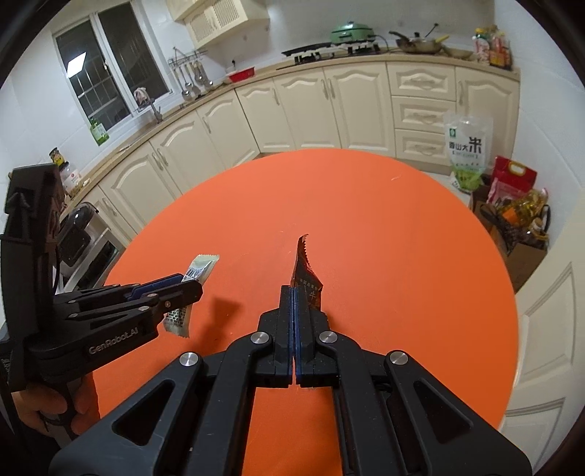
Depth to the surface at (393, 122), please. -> Approximately 117.5 cm
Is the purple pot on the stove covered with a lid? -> The pot on the stove is green, not purple.
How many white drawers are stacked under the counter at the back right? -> Three drawers
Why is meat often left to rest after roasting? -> Resting helps the meat hold on to its juices when it is cut.
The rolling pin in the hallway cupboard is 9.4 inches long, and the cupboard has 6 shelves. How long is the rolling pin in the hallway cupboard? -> 9.4 inches
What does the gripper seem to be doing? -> Reaching for a small object
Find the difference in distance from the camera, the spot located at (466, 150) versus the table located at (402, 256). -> Approximately 73.2 cm
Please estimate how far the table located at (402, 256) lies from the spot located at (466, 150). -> Approximately 126.8 cm
